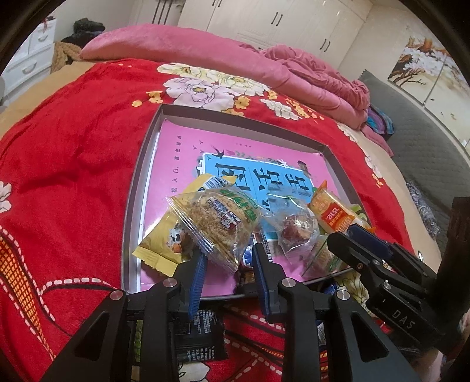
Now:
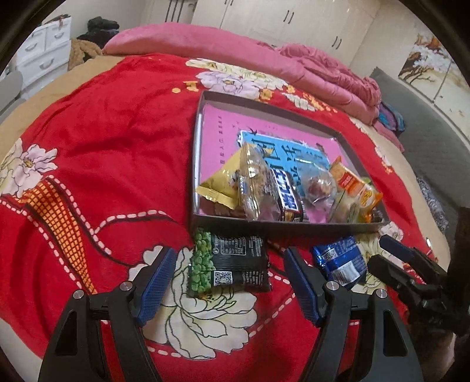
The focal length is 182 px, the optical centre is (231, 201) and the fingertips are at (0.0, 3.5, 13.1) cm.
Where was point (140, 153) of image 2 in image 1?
[84, 190]
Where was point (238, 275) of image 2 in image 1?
[181, 354]
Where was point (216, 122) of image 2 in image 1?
[174, 143]
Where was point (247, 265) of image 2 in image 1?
[192, 344]
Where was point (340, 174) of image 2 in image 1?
[325, 205]
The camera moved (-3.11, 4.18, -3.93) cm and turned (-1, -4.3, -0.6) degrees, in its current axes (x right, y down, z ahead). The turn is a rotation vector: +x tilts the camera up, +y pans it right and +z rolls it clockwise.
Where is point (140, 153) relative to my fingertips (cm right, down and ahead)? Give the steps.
In image 1: (84, 190)
Lens distortion: too large to triangulate
Depth by eye ≈ 18.7 cm
Right of the camera ≈ -10.6 cm
Down from the camera ≈ -5.6 cm
Offset = (right, down, depth) − fingertips = (-10.6, -5.6, 18.7) − (0.0, 3.5, 13.1) = (-10.6, -9.1, 5.6) cm
Would the fingertips close on that exact spot? no
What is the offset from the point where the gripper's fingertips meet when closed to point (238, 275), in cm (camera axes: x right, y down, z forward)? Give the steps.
In image 1: (181, 354)
Lens distortion: too large to triangulate
Depth by eye ≈ 12.4 cm
Right of the camera ≈ 0.5 cm
Down from the camera ≈ 5.4 cm
Offset = (right, down, depth) − fingertips = (0.5, 5.4, 12.4) − (0.0, 3.5, 13.1) = (0.5, 1.9, -0.7) cm
Would the fingertips close on that exact spot? maybe
